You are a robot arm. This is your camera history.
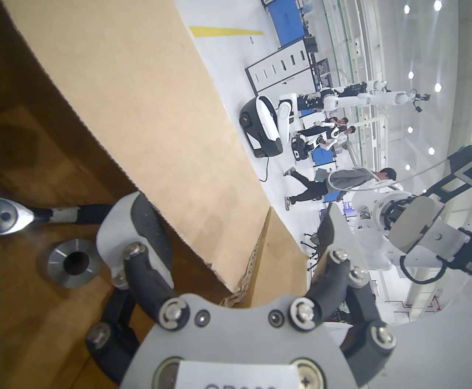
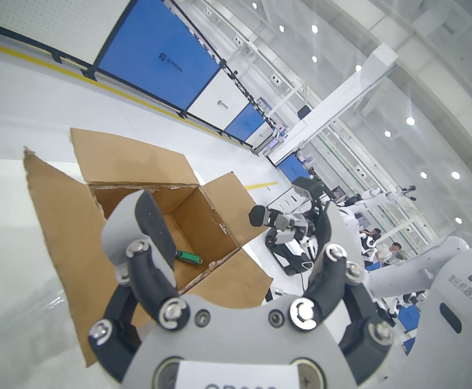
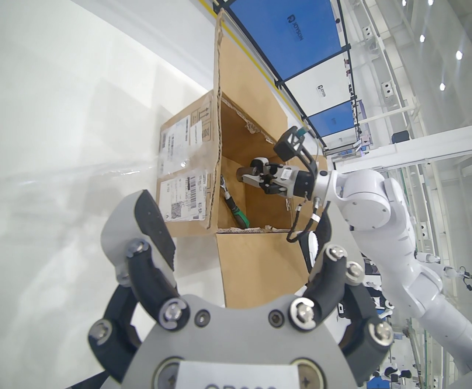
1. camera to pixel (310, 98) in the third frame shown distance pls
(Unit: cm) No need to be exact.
approx. 322 cm
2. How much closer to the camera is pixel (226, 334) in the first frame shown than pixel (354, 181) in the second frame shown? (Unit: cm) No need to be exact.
633 cm
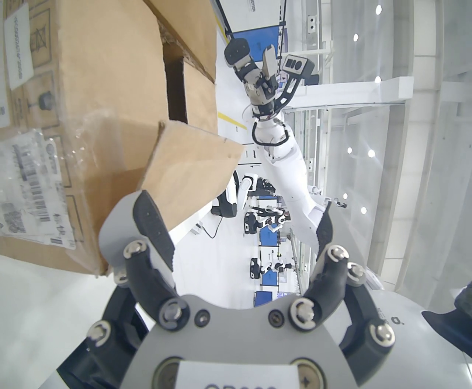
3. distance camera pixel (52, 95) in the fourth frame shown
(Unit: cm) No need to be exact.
approx. 9 cm
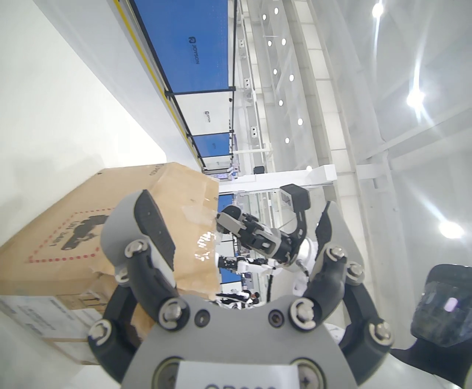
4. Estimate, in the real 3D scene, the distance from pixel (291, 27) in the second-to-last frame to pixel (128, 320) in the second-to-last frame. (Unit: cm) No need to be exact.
approx. 676 cm
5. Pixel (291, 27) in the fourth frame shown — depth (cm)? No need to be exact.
approx. 467 cm
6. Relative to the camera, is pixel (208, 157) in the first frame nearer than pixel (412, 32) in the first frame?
yep
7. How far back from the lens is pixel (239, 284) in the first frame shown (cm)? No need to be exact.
approx. 16 cm
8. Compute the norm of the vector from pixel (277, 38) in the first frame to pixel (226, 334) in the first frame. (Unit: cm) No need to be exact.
approx. 644 cm
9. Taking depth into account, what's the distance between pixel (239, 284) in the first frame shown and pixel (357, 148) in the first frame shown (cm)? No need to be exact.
approx. 794 cm
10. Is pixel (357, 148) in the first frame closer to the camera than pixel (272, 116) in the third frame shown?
nope
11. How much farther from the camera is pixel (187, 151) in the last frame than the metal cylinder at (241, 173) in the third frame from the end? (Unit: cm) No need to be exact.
355 cm
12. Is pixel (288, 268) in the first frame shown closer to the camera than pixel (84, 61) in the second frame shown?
yep
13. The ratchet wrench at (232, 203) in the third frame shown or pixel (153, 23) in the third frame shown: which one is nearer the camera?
the ratchet wrench at (232, 203) in the third frame shown
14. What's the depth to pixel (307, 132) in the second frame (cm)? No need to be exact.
approx. 546 cm
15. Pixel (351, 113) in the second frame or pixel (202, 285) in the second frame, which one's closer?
pixel (202, 285) in the second frame
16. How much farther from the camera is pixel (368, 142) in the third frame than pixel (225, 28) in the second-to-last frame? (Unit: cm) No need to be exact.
231 cm
